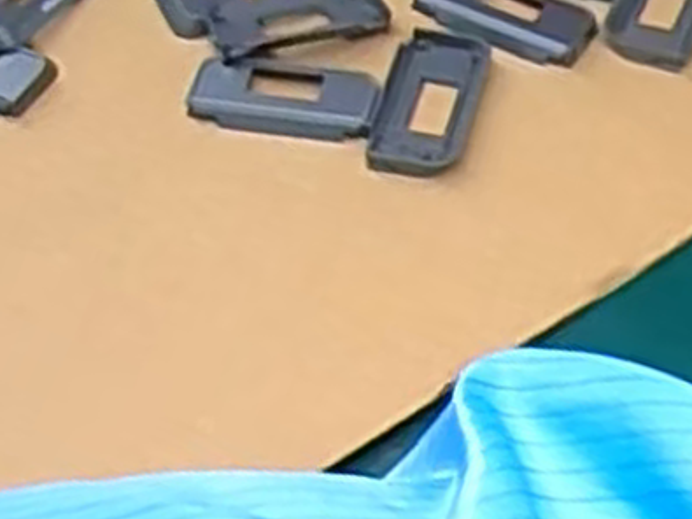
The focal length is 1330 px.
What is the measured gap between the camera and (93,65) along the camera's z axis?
1.789 ft

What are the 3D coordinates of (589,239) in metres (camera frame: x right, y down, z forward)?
(0.087, -0.007, 0.485)

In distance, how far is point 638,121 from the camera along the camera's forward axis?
52.1cm

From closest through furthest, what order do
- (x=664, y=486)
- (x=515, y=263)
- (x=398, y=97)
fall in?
(x=664, y=486) → (x=515, y=263) → (x=398, y=97)

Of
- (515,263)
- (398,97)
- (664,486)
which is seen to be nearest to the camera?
(664,486)

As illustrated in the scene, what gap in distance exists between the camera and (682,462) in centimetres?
23.8

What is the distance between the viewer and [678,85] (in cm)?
53.5

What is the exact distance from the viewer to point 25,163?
0.514m

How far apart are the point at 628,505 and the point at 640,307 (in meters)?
0.228

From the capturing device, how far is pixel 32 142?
0.522m

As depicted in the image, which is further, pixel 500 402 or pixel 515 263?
pixel 515 263

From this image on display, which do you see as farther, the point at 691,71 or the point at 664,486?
the point at 691,71

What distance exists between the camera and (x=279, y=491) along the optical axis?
26.1 cm

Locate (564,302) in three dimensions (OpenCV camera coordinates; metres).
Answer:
(0.076, 0.015, 0.471)

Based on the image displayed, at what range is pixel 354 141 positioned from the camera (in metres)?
0.515

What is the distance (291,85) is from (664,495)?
1.066 ft

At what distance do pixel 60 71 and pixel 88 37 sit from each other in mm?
23

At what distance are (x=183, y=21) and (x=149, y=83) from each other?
3.6cm

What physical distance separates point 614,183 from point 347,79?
0.366 ft

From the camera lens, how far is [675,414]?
244mm

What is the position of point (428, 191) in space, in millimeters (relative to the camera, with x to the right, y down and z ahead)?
(31, -25, 501)

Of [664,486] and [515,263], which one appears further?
[515,263]

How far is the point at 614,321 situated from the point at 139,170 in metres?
0.188
